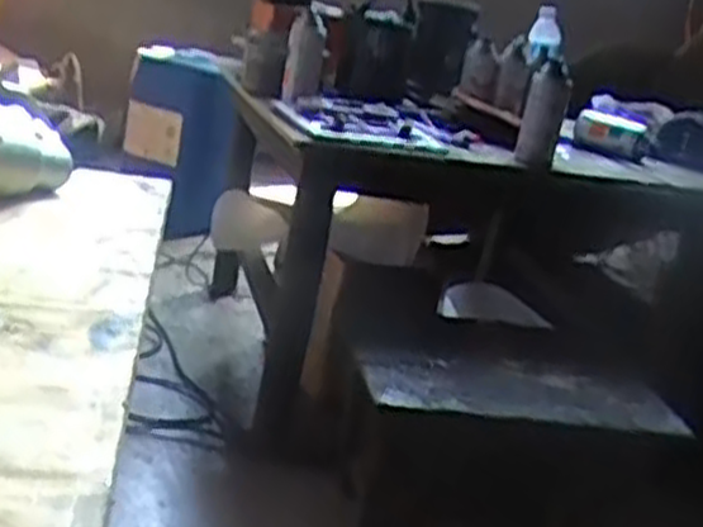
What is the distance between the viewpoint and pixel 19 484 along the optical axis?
17.14 inches

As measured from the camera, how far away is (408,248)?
1631 millimetres

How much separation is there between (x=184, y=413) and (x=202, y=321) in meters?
0.418

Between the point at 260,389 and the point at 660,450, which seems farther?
the point at 260,389

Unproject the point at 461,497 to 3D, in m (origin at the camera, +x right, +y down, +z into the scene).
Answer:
(0.136, 0.288, 1.198)

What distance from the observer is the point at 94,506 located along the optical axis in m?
0.427

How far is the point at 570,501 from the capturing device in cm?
121.4

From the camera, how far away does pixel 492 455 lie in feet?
3.869

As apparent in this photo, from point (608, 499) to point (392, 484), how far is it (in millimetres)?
271

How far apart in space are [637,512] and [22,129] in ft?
2.816

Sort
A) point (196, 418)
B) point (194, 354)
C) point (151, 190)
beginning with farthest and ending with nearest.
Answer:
1. point (194, 354)
2. point (196, 418)
3. point (151, 190)

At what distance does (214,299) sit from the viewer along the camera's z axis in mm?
2106

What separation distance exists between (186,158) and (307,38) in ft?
2.956

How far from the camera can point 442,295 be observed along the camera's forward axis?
5.923 feet

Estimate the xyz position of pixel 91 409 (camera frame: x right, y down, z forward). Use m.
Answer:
(-0.137, 0.077, 0.513)

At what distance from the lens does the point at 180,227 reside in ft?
8.243

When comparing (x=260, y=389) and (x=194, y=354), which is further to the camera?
(x=194, y=354)

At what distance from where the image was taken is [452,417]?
114.6 centimetres

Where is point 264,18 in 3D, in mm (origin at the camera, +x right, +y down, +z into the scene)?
(-176, -494, 1958)

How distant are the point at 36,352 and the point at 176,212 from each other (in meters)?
1.977

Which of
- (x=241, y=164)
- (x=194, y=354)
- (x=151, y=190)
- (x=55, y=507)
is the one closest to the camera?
(x=55, y=507)

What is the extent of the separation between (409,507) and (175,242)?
136.5 centimetres

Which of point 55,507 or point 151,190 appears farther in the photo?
point 151,190
